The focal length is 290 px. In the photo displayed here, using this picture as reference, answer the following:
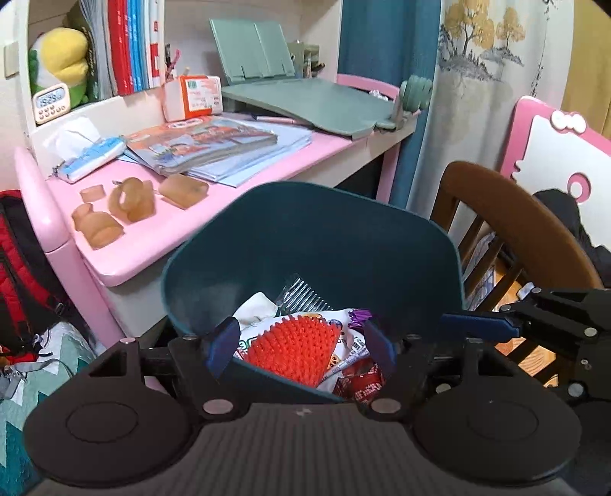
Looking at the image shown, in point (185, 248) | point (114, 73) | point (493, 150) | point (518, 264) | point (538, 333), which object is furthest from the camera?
point (493, 150)

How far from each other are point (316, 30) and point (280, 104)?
758 mm

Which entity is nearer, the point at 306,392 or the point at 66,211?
the point at 306,392

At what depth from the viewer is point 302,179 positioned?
1.366 feet

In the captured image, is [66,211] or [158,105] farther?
[158,105]

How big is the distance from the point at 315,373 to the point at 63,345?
63.9 centimetres

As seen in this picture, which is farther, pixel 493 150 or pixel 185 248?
pixel 493 150

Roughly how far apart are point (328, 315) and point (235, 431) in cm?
24.1

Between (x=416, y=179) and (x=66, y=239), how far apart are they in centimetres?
127.8

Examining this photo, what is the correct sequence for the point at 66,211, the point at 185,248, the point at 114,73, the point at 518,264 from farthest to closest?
the point at 114,73, the point at 518,264, the point at 66,211, the point at 185,248

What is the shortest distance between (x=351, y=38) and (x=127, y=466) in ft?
4.223

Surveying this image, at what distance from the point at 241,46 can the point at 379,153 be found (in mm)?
502

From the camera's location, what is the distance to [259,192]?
0.303 m

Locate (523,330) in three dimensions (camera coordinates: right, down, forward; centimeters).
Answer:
(12.6, 4.4, 12.2)

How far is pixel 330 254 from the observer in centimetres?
35.9

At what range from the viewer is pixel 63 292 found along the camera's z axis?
51.4 cm

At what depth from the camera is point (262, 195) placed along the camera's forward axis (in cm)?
30.9

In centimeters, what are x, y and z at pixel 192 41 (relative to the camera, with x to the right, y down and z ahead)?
(-32.2, -62.1, 63.0)

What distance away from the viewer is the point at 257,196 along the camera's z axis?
0.997 feet

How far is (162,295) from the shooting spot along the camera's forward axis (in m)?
0.173

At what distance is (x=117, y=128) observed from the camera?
433mm

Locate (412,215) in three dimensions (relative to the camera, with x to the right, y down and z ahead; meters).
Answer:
(0.121, -0.040, 0.295)

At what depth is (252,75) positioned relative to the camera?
27.59 inches
